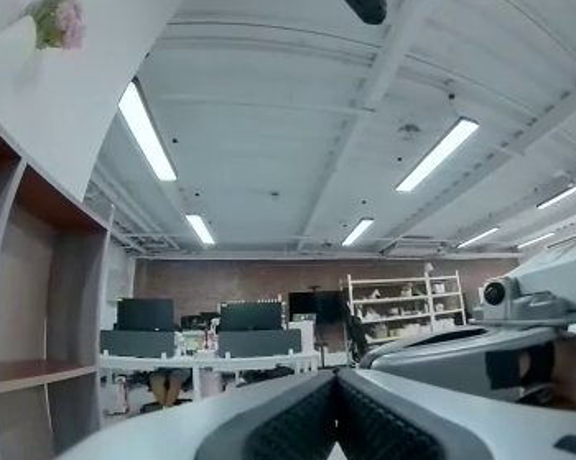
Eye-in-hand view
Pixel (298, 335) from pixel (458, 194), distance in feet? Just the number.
10.2

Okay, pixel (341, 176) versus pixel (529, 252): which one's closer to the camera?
pixel (341, 176)

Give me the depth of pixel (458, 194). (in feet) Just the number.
10.6

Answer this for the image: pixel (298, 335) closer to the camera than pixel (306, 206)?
yes

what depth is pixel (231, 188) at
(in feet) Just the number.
11.3

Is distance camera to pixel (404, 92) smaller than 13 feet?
yes

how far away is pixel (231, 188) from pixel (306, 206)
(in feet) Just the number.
4.0

